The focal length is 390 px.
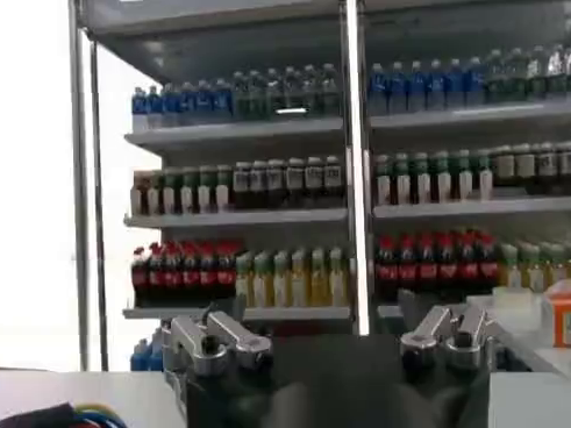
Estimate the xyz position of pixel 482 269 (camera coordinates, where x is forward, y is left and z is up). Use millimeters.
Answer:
(1300, -692, -194)

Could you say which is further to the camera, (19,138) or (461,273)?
(19,138)

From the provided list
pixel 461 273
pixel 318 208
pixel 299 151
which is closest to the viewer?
pixel 461 273

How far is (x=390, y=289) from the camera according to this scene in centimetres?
136.3

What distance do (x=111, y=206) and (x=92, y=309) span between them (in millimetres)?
605

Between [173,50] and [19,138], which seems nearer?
[173,50]

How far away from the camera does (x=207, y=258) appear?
1518mm

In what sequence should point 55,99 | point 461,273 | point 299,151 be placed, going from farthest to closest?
point 55,99 > point 299,151 > point 461,273

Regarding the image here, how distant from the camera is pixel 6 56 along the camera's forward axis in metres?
2.444

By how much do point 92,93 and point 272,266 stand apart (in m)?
0.940

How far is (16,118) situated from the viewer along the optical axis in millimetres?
2433

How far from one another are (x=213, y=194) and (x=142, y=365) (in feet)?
2.368

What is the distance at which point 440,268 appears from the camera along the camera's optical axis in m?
1.331

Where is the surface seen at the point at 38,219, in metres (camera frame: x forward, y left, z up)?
(2.404, 1.470, -0.033)

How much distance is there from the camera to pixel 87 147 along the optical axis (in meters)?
2.318

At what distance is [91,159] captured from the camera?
231.8cm

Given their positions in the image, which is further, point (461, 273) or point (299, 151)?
point (299, 151)

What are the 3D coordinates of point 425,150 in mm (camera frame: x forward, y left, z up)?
(1611, -598, 271)

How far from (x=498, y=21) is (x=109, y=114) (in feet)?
6.647

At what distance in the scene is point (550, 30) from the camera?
145.3cm

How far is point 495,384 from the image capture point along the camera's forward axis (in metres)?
0.573

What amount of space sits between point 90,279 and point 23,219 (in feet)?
1.916

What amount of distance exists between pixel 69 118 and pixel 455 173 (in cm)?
217.6
